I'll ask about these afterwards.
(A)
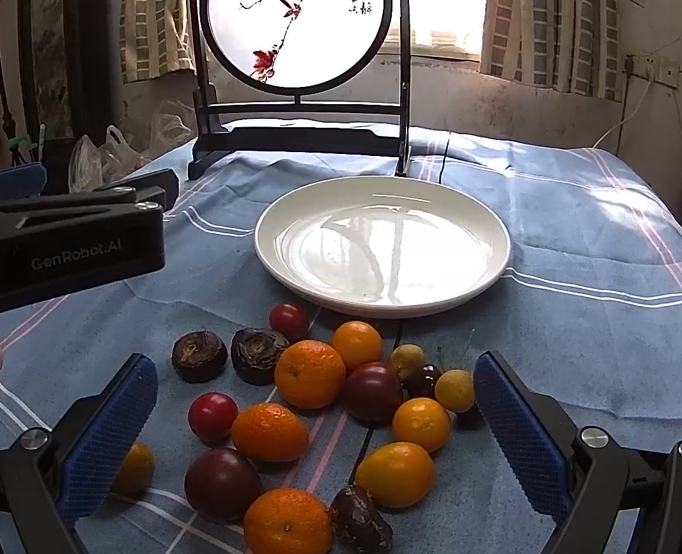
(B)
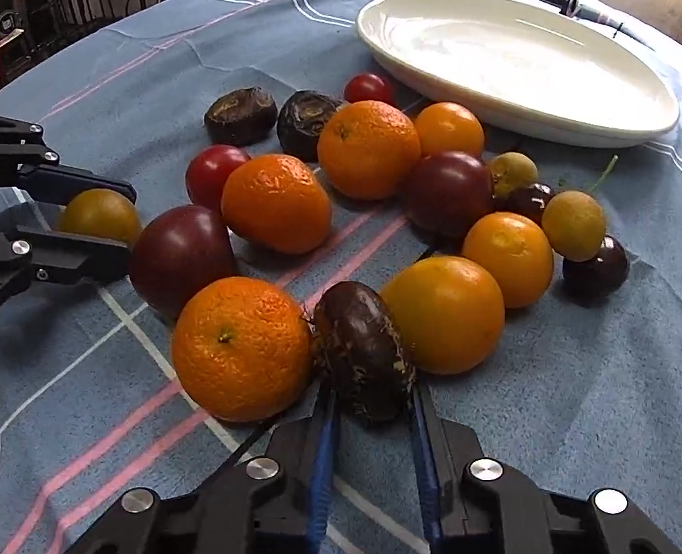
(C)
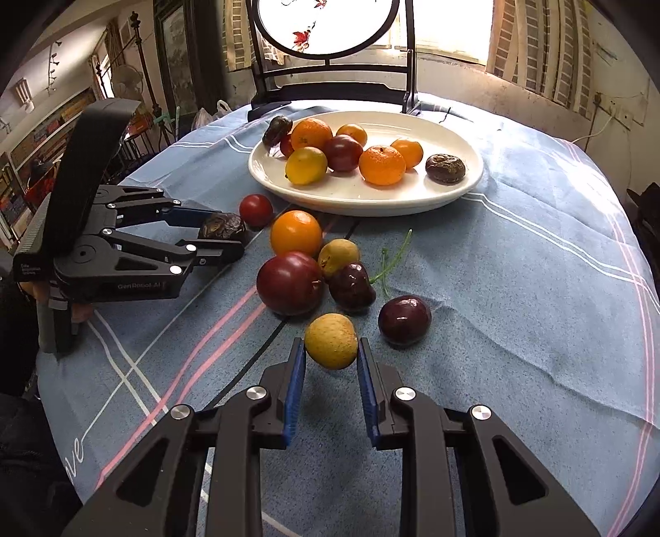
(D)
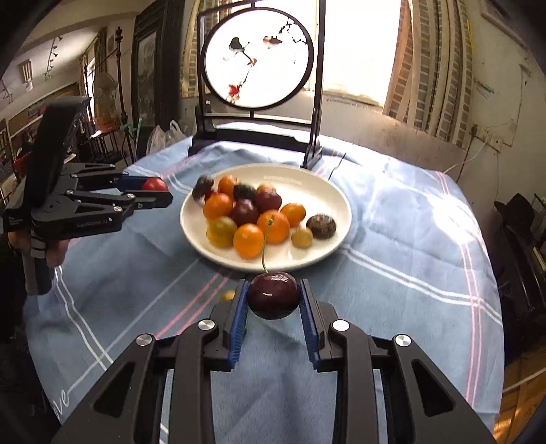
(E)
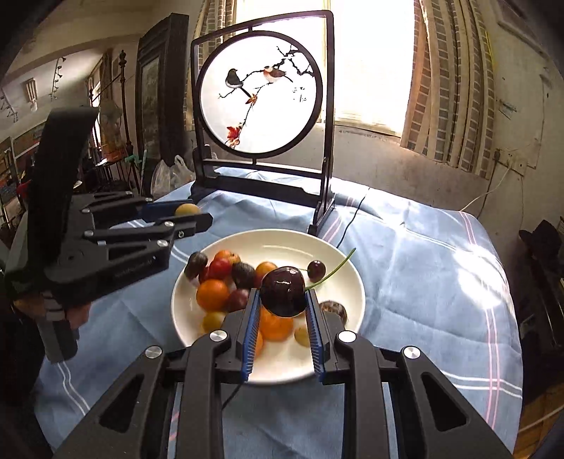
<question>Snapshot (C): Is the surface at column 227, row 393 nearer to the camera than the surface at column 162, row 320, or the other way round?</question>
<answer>The surface at column 227, row 393 is in front.</answer>
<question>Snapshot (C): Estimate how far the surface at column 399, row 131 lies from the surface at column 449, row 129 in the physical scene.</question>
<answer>That's roughly 7.2 cm.</answer>
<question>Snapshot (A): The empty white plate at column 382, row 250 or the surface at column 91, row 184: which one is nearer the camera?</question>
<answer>That's the empty white plate at column 382, row 250.</answer>
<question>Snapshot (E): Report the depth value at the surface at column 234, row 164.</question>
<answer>Roughly 49.5 cm.</answer>
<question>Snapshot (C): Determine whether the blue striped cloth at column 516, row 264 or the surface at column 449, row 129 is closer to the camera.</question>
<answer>Pretty sure it's the blue striped cloth at column 516, row 264.</answer>
